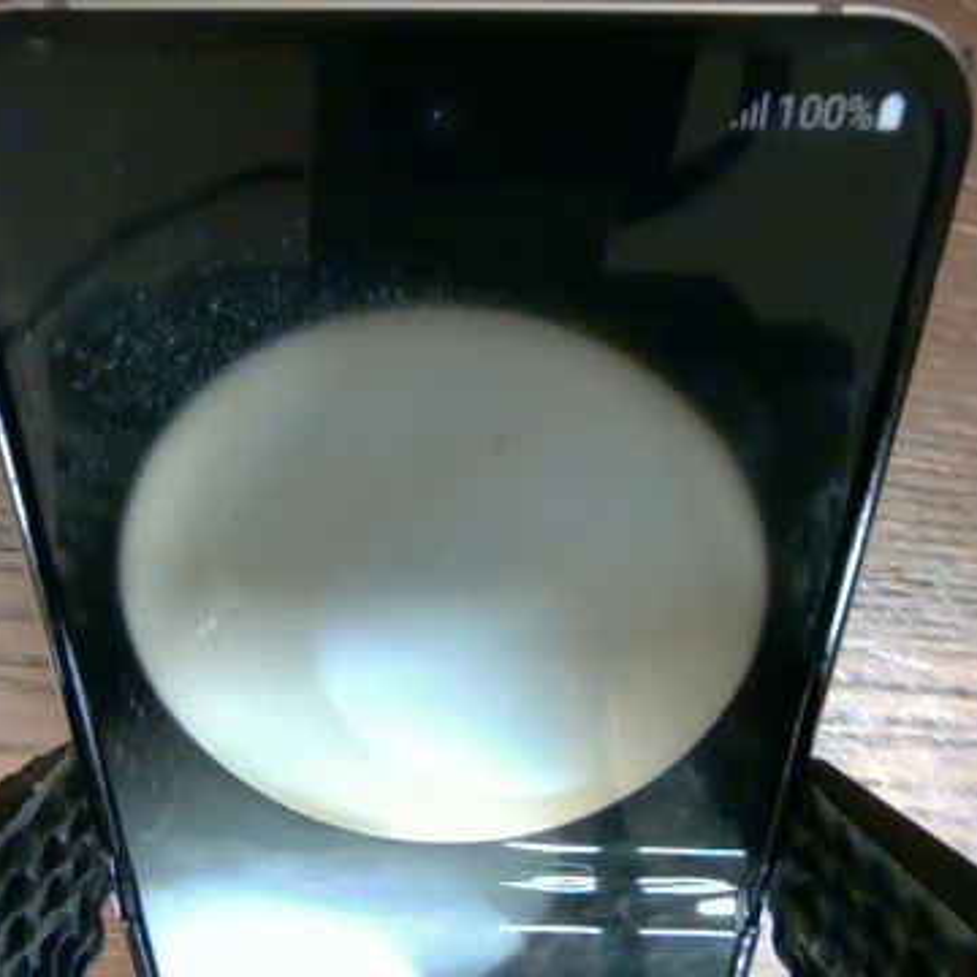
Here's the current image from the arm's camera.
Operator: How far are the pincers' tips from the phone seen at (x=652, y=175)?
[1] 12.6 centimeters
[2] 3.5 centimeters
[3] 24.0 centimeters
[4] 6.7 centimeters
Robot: [4]
